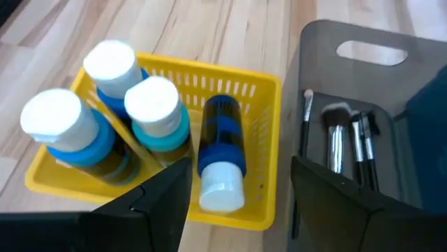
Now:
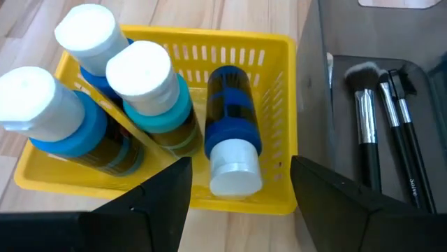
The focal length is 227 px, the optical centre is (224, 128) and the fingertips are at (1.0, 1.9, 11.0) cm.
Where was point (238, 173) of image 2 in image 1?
[224, 192]
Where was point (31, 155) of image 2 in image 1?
[41, 161]
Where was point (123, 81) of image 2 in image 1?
[139, 109]
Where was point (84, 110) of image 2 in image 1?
[98, 127]
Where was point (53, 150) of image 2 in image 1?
[66, 159]
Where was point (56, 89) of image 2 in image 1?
[81, 110]
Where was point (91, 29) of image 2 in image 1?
[115, 62]
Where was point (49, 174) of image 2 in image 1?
[54, 179]
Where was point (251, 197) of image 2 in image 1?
[234, 213]
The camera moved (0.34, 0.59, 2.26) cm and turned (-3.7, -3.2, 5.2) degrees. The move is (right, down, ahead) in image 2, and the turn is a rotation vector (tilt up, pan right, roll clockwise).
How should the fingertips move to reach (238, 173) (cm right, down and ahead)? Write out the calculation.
In image 1: (224, 192)
Lens distortion: small
With the camera's turn undone = (224, 192) rotated by (3.7, 3.2, -5.2) degrees = (242, 176)
Disparity in x = 242 - 238 = 4 px, too small to triangulate
Depth: about 10.7 cm
Right of the camera = (x - centre x) * depth / focal length = (238 - 224) * 10.7 / 227 = 0.7 cm
Down from the camera = (y - centre y) * depth / focal length = (173 - 128) * 10.7 / 227 = 2.1 cm
From the fingertips = (right, down, depth) - fingertips = (0.7, 2.1, 10.7) - (1.0, 1.9, 11.0) = (-0.3, 0.2, -0.3) cm
Between the fingers? yes
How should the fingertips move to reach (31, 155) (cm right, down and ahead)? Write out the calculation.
In image 1: (41, 161)
Lens distortion: small
With the camera's turn undone = (41, 161) rotated by (3.7, 3.2, -5.2) degrees = (65, 160)
Disparity in x = 65 - 31 = 34 px
Pixels from centre = 65 - 224 = -159 px
Depth = (focal length * move right - pixels from centre * move ahead) / disparity = (227 * 0.34 - (-159) * 2.26) / 34 = (77.18 - (-359.34)) / 34 = 436.52 / 34 = 12.8 cm
Right of the camera: about -11.1 cm
Down from the camera: about 1.6 cm
From the fingertips = (right, down, depth) - fingertips = (-11.1, 1.6, 12.8) - (1.0, 1.9, 11.0) = (-12.1, -0.3, 1.8) cm
Between the fingers? no
